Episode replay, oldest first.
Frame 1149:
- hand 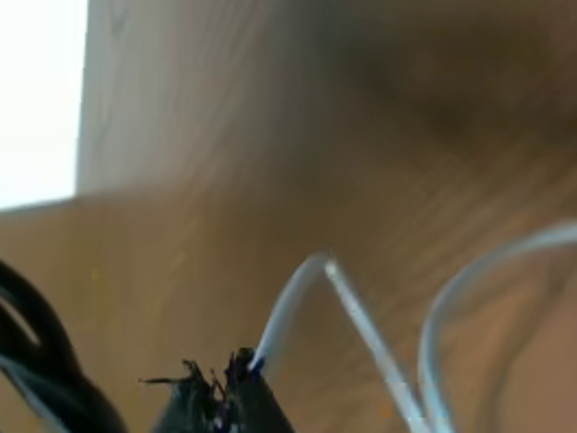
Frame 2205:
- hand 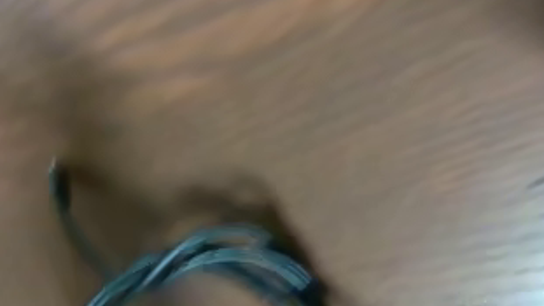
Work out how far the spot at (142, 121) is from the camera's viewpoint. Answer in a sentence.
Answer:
The depth is 27.5 cm.
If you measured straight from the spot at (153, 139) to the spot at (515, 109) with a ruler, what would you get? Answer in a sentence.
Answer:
I get 16.9 cm.
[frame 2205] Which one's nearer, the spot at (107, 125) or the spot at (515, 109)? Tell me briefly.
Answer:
the spot at (515, 109)
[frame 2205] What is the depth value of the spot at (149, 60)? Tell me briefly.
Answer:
About 26.3 cm.
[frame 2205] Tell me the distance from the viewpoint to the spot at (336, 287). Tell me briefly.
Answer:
Roughly 21.6 cm from the viewpoint.
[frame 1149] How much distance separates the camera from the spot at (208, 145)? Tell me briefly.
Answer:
Approximately 47.6 cm.
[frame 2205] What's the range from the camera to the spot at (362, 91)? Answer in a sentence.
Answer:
It's 19.2 cm away.
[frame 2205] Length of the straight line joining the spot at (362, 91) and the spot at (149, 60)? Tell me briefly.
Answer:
Estimated: 11.1 cm.
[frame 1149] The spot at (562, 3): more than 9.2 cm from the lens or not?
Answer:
yes
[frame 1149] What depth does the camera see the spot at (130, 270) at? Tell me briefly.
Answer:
77.0 cm.
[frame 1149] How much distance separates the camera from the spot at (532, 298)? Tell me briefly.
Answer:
23.5 cm.
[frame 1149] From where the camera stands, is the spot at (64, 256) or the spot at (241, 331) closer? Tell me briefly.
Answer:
Going with the spot at (241, 331).
